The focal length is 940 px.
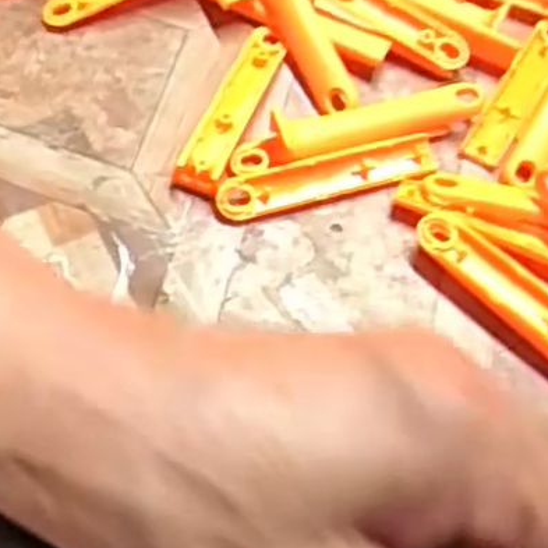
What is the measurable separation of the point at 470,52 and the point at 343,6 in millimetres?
50

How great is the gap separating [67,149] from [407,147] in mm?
115

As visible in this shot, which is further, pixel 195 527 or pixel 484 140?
pixel 484 140

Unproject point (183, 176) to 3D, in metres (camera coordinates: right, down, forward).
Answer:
(-0.030, -0.032, 0.307)

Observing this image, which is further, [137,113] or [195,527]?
[137,113]

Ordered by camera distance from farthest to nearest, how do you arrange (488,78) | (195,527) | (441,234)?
1. (488,78)
2. (441,234)
3. (195,527)

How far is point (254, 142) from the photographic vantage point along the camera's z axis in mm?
315

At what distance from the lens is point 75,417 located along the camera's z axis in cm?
16.8

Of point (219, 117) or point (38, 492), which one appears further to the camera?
point (219, 117)

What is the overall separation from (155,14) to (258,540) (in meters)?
0.235

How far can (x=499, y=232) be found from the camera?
0.990 ft

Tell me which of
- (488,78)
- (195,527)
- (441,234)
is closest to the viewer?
(195,527)

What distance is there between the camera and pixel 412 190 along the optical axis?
1.026ft

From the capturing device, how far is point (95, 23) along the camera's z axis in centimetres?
34.2

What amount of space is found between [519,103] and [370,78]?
5.5 cm

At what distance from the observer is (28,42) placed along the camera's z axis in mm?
338

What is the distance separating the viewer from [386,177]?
0.315m

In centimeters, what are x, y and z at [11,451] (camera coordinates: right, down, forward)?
(-4.7, 3.2, 17.2)

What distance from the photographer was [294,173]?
310mm

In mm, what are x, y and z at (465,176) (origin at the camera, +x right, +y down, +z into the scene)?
(65, -33, 316)

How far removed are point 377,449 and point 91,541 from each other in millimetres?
53

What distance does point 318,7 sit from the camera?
0.344m

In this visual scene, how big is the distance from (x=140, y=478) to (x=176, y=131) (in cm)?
17.8
